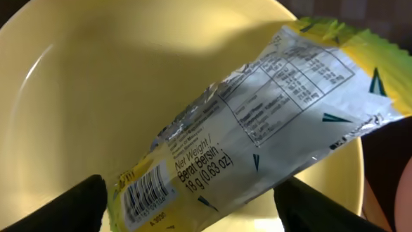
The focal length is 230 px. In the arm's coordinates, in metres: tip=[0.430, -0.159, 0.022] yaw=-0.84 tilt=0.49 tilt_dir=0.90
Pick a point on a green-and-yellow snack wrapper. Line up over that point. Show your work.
Green-and-yellow snack wrapper: at (257, 119)
Spot straight below the gripper: (186, 186)
Gap right in the picture ≈ 0.026 m
Gap up in the picture ≈ 0.028 m
Picture right, in the arm's axes = (cos(yaw), sin(yaw)) = (cos(-0.84), sin(-0.84)) = (0.667, -0.745)
Picture up, in the arm's axes = (-sin(yaw), cos(yaw)) = (0.745, 0.667)
Move = gap right × picture right + gap up × picture up = 0.026 × (0.667, -0.745) + 0.028 × (0.745, 0.667) = (0.038, -0.001) m
Goal = tip + move = (0.430, -0.159) + (0.038, -0.001) = (0.468, -0.160) m
Distance to move = √(0.038² + (-0.001)²) = 0.038 m
Already lined up (within 0.02 m)? 0.038 ≥ 0.02, so no
